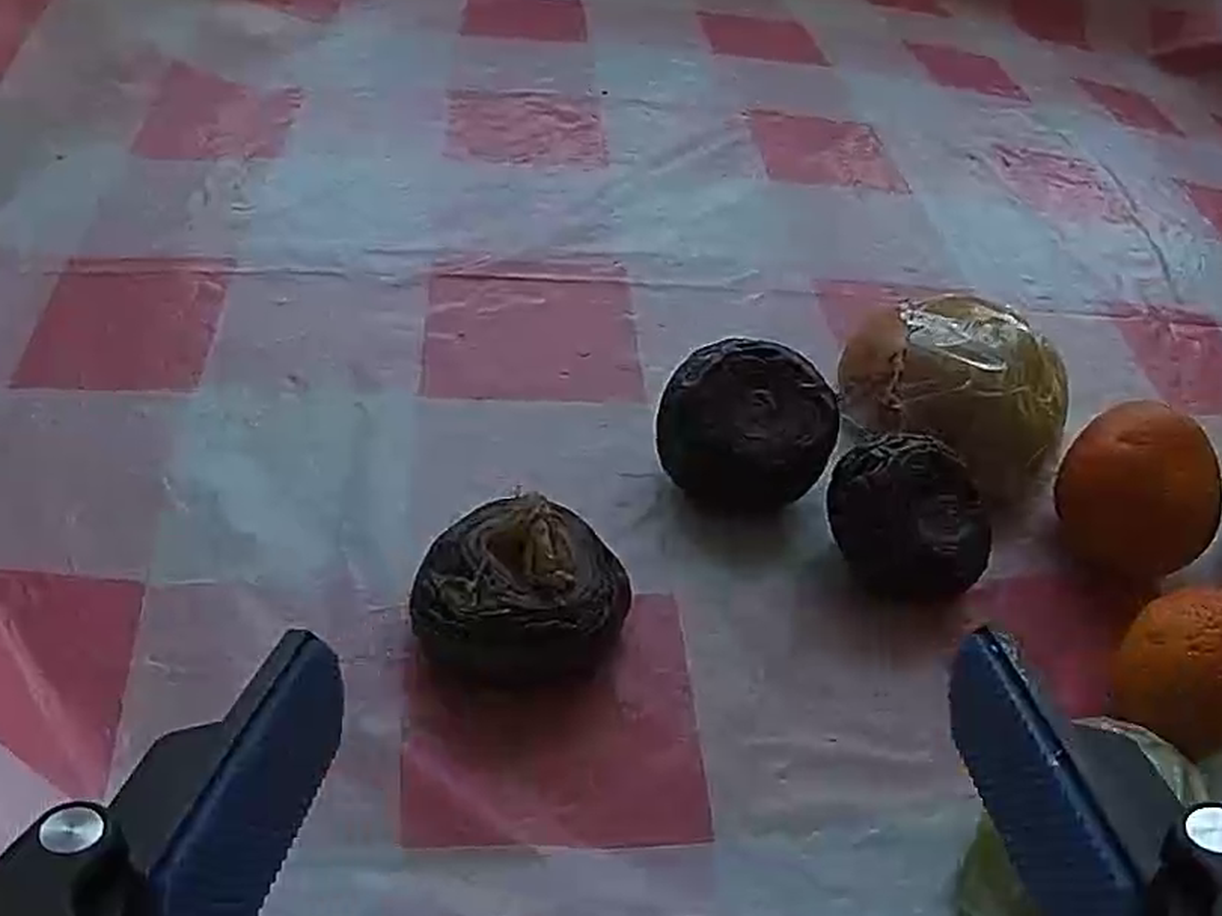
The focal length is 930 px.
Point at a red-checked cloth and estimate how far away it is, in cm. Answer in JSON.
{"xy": [237, 133], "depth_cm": 29.9}
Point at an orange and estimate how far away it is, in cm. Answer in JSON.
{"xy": [1141, 472], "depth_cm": 19.4}
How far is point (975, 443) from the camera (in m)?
0.22
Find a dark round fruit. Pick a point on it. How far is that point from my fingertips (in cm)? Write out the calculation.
Where the fingertips would meet: pixel (647, 644), depth: about 13.1 cm
Dark round fruit: pixel (748, 412), depth: about 20.5 cm
Ahead = object depth - fingertip depth = 20.5 - 13.1 = 7.4 cm
Right of the fingertips: about 2.2 cm
Down from the fingertips: about -3.3 cm
Distance = sqrt(ahead^2 + right^2 + down^2) = sqrt(7.4^2 + 2.2^2 + (-3.3)^2) = 8.4 cm
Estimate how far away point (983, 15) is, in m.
0.53
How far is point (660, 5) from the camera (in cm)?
43.6
